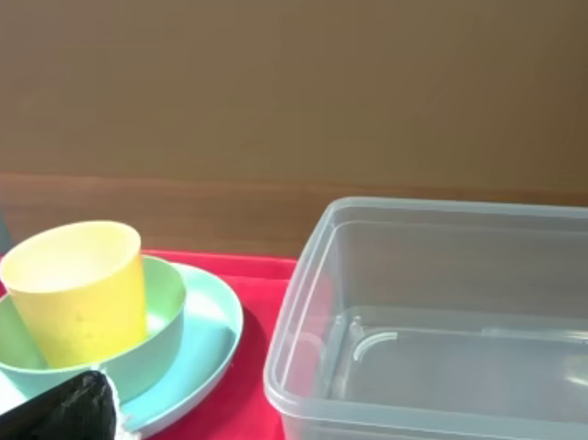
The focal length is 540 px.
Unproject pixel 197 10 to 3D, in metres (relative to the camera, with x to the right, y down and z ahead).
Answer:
(-0.099, -0.221, 0.578)

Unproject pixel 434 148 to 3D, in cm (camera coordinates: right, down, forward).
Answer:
(16.0, -8.2, 59.2)

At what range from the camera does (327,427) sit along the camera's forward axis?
0.22 m

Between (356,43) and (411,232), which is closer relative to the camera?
(411,232)

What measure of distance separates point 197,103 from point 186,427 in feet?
1.30

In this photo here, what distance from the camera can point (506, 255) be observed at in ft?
1.15

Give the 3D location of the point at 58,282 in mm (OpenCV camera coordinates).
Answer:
(-130, 34, 325)

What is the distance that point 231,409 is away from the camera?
333mm

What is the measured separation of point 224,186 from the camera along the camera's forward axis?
2.096 feet

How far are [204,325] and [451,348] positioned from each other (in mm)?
173

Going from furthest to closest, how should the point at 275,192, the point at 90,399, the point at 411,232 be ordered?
the point at 275,192 > the point at 411,232 > the point at 90,399

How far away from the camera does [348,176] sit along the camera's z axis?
2.062ft

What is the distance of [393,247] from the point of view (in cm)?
36.6

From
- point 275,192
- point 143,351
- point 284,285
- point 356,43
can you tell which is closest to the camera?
point 143,351

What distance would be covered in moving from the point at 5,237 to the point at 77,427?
0.48 meters

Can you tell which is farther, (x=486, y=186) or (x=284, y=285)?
(x=486, y=186)

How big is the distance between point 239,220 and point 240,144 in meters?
0.12

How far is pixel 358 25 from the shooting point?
549 mm

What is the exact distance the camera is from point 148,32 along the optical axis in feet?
1.97

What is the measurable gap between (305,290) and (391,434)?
0.294 ft

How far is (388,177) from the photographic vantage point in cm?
61.9

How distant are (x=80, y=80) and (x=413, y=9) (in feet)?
1.25
